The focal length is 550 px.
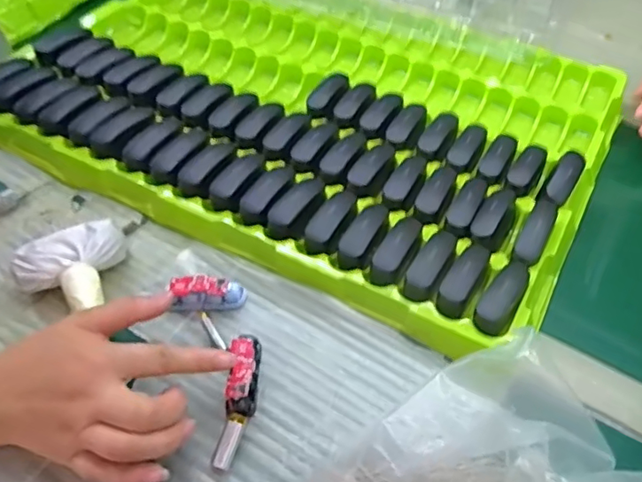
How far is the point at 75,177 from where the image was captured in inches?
20.80

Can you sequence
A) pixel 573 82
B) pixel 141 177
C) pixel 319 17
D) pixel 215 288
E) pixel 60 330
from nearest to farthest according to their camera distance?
pixel 60 330
pixel 215 288
pixel 141 177
pixel 573 82
pixel 319 17

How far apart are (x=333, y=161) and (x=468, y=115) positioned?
175mm

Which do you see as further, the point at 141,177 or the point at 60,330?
the point at 141,177

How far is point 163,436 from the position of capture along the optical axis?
357mm

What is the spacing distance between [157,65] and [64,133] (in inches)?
5.02

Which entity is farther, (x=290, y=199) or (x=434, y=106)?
(x=434, y=106)

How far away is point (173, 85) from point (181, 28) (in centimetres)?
13.7

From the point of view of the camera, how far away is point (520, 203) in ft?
1.549

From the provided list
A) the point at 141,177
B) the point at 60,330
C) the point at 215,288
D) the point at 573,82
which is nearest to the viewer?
the point at 60,330

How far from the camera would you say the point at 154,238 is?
1.641ft

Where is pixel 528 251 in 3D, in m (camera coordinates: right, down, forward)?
(0.171, 0.008, 0.429)

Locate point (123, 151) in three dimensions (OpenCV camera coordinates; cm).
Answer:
(-16.5, -7.8, 51.5)

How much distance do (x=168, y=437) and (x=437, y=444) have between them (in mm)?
168

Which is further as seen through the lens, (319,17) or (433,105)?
(319,17)

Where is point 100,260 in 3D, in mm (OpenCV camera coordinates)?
(-164, 14, 462)

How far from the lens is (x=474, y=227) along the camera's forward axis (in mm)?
444

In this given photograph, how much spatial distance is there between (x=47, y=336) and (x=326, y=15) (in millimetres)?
468

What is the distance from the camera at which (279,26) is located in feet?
2.225

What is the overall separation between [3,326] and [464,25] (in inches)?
21.63

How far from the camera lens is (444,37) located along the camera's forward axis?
0.650 m

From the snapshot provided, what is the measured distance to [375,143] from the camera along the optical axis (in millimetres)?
529

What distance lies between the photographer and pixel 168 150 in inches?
20.15
